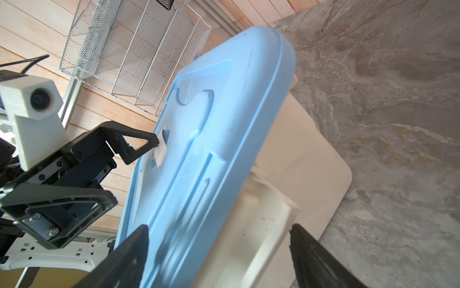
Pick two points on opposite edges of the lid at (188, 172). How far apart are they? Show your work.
Actual span ≈ 12.3 cm
Endpoints: (146, 261), (259, 26)
Apparent span = √((259 - 146)² + (261 - 26)²) = 261 px
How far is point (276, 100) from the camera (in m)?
0.073
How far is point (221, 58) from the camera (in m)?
0.118
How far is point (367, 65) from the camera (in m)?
0.208
